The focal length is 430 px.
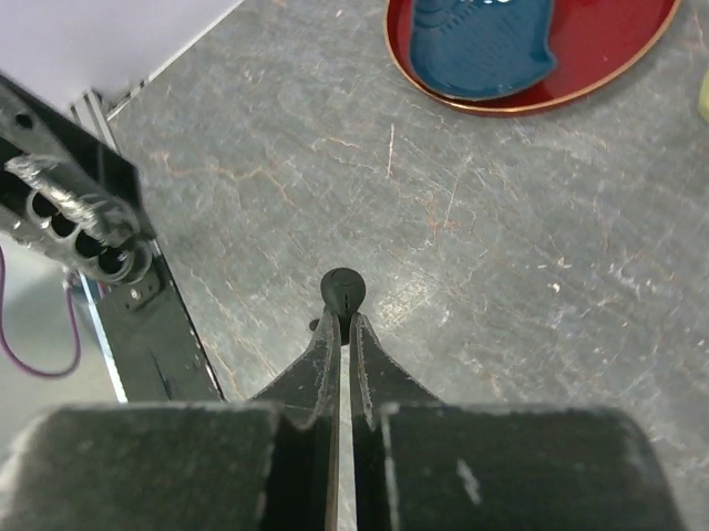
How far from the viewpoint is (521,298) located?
40.8cm

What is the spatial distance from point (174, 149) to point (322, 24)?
0.269 metres

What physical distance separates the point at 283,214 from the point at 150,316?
0.214 meters

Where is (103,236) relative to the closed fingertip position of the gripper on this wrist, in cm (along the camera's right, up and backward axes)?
(-10.9, 3.4, -4.2)

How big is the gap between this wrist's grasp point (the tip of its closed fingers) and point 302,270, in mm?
348

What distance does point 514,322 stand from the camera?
0.404 metres

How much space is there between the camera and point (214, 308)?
51.8 centimetres

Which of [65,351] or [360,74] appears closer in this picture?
[360,74]

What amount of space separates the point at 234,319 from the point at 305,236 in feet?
0.418

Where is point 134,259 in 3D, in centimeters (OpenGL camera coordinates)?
(-10.3, 0.3, -20.4)

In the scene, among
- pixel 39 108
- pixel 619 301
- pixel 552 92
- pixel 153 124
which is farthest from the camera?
pixel 153 124

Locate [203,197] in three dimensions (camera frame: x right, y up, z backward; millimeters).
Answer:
(-197, 91, -571)

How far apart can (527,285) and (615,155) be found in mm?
153

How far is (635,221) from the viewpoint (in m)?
0.392

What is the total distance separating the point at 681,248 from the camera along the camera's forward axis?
1.229ft

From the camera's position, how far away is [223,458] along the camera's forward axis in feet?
0.104

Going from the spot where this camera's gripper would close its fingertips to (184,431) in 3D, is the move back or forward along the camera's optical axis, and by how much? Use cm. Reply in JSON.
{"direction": "back", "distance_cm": 11.6}

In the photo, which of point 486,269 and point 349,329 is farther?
point 486,269

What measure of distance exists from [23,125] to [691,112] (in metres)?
0.523

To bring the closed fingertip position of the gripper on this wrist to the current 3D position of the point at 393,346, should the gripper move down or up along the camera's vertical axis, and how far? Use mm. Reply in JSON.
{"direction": "down", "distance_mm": 60}

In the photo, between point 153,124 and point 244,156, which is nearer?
point 244,156

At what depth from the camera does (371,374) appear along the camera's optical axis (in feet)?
0.306

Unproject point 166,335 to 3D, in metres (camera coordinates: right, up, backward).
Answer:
(-0.226, -0.085, -0.526)

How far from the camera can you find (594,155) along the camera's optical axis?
1.379 ft

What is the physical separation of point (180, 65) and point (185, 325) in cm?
40.8

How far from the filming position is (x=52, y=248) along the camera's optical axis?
21.3 centimetres

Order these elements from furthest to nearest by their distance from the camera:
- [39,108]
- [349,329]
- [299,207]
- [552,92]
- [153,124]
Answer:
1. [153,124]
2. [299,207]
3. [552,92]
4. [39,108]
5. [349,329]
